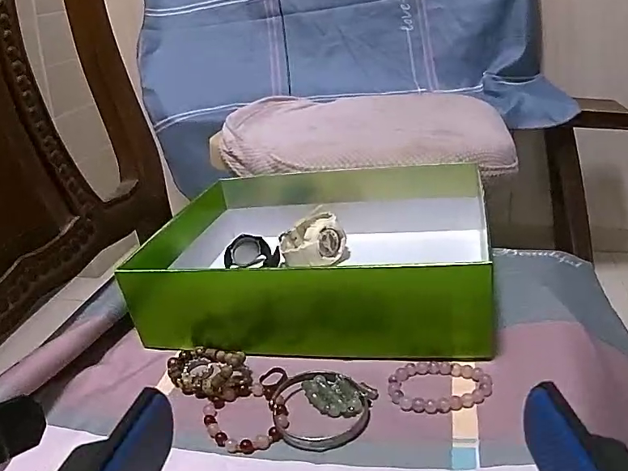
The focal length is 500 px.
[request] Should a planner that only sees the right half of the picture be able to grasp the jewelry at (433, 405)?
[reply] yes
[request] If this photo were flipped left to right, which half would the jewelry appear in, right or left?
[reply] left
